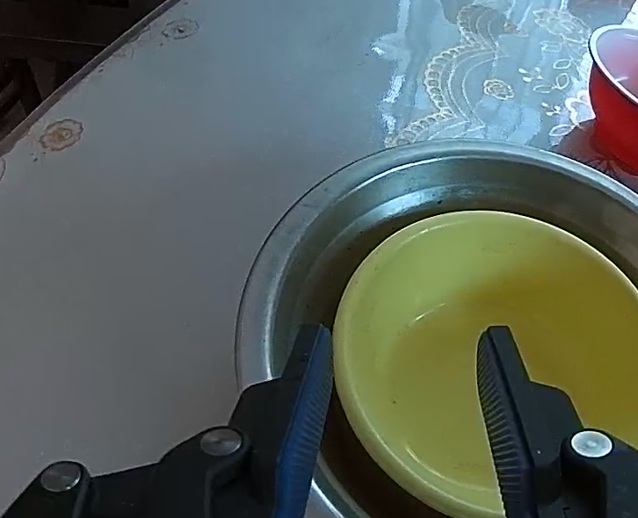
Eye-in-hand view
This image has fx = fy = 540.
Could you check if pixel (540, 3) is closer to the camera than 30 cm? No
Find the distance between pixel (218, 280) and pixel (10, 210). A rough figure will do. 12 cm
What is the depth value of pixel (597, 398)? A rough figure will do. 18 cm
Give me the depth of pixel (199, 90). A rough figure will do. 30 cm
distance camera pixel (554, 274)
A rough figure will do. 19 cm
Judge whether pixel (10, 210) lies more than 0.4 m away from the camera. No
